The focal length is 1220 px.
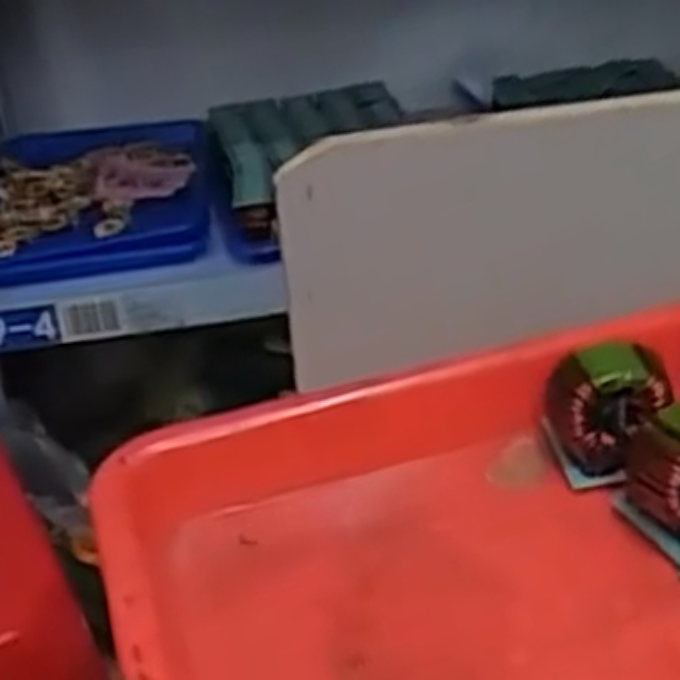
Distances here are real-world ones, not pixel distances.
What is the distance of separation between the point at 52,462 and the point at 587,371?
1.015 meters

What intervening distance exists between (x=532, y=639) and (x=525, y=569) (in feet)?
0.112

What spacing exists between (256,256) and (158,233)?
108mm

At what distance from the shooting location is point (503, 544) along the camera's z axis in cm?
46.5

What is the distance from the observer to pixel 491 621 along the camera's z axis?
0.432 m

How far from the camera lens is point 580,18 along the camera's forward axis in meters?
1.398

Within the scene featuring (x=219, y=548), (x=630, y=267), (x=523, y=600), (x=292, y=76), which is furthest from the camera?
(x=292, y=76)

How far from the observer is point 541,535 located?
46.7 centimetres

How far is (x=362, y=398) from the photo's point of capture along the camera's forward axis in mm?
517

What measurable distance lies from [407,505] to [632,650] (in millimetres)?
115

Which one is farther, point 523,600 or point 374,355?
point 374,355

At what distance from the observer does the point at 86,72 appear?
1470 mm

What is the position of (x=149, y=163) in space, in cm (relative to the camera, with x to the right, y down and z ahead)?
(-22.7, -21.1, 146.0)

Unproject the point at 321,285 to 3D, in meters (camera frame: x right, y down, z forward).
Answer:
(-0.008, -0.025, 0.547)

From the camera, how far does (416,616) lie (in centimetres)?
44.1

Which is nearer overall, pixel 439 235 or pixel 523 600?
pixel 523 600

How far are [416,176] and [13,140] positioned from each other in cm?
116.5

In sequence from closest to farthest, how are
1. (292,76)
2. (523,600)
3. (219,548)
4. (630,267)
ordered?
(523,600)
(219,548)
(630,267)
(292,76)

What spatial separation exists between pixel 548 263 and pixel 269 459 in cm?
14.9

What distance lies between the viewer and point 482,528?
1.567ft

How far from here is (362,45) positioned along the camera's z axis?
4.495ft

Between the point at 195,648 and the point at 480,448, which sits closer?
the point at 195,648

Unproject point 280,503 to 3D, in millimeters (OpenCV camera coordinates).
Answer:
(-24, 66, 510)
